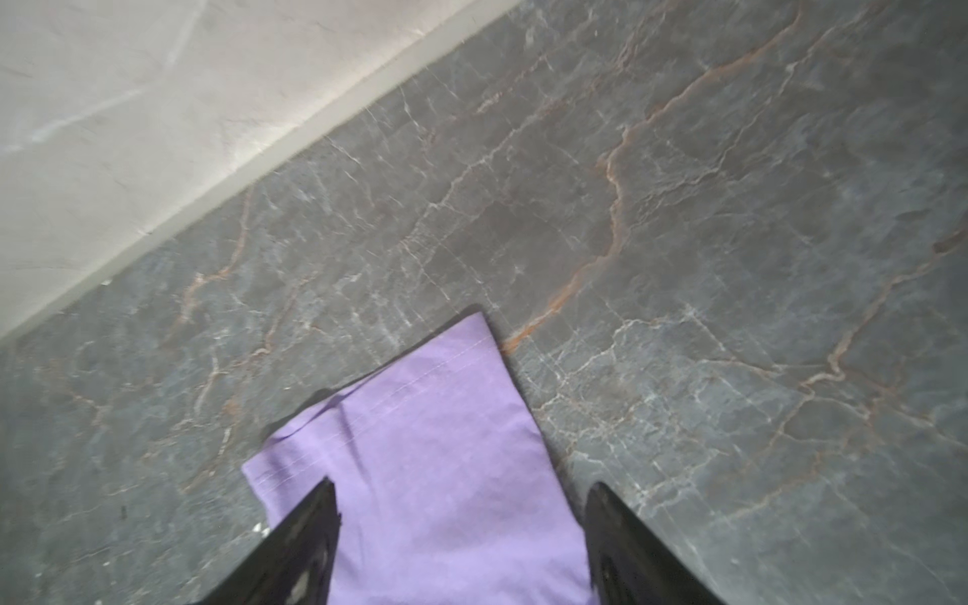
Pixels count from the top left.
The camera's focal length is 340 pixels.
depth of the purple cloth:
17.6 cm
